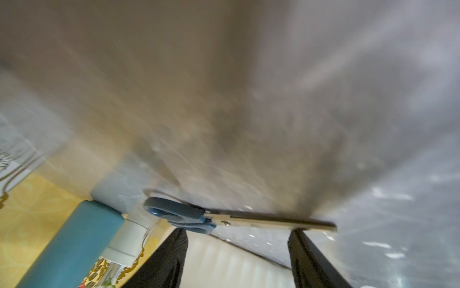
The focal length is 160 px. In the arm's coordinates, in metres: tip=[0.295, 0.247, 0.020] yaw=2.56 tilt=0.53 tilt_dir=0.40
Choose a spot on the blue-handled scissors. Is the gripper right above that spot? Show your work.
Blue-handled scissors: at (192, 218)
Where the gripper would land: (245, 203)
Offset right in the picture ~ -0.042 m
Offset up in the picture ~ -0.041 m
Picture right, in the arm's axes = (cos(yaw), sin(yaw)) = (cos(2.56), sin(2.56)) = (-0.836, 0.549)
Picture up, in the arm's axes = (-sin(yaw), cos(yaw)) = (-0.549, -0.836)
Move = offset right * picture right + offset up * picture up = -0.042 * (-0.836, 0.549) + (-0.041) * (-0.549, -0.836) = (0.058, 0.011) m
Target = tip + move = (0.295, 0.247) + (0.058, 0.011) = (0.353, 0.258) m
Distance to move = sqrt(0.058**2 + 0.011**2) = 0.059 m
Lined up (within 0.02 m)? 0.059 >= 0.02, so no
